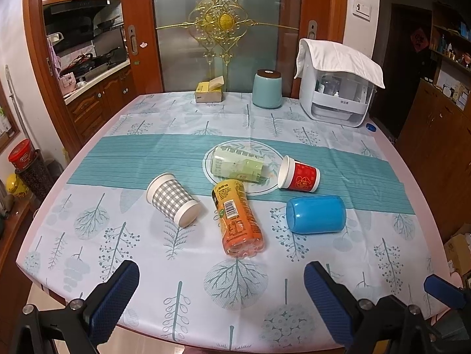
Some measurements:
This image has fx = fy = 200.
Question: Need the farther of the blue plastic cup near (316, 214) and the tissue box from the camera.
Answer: tissue box

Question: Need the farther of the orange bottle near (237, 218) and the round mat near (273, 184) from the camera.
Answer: round mat

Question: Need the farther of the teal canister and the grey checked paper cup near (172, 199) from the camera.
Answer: teal canister

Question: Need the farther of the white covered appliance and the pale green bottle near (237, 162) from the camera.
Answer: white covered appliance

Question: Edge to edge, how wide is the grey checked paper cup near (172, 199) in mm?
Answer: 59

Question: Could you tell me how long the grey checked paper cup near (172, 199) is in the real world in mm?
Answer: 108

